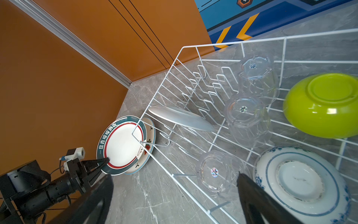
The estimated depth of the white-and-blue patterned bowl near (300, 182) from the camera is 17.3 cm.
Along the camera's viewing axis, the point at (105, 99) is 76.3 cm out.
The photo places the zigzag dividers near (212, 85) at a depth of 42.4 cm.
Measured from the camera, the point at (39, 72) sits behind the point at (194, 144) by 18.5 cm.
The distance from the zigzag dividers near (212, 85) to the white-and-blue patterned bowl near (300, 182) is 30.6 cm.
